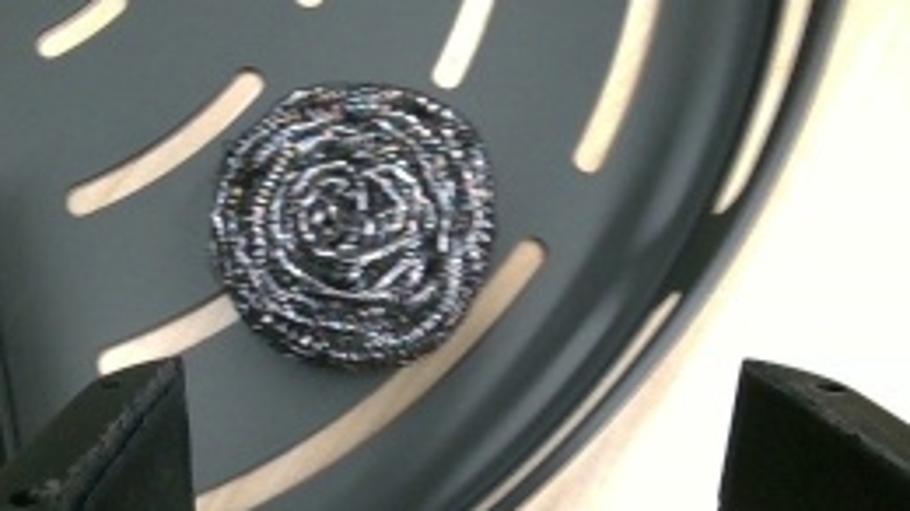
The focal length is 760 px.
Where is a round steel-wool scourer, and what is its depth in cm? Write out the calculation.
Pixel: (355, 222)
Opposite edges: (353, 85), (353, 369)
Size in the image = 369 − 85 = 284 px
Real size ≈ 5.6 cm
Distance from the camera = focal length × real size ÷ size in the image = 760 × 5.6 ÷ 284 = 15.0 cm
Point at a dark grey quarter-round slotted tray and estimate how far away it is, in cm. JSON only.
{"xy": [628, 43], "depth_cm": 19.1}
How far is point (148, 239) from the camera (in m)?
0.185
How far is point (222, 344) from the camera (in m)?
0.181
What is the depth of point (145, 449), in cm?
8.5
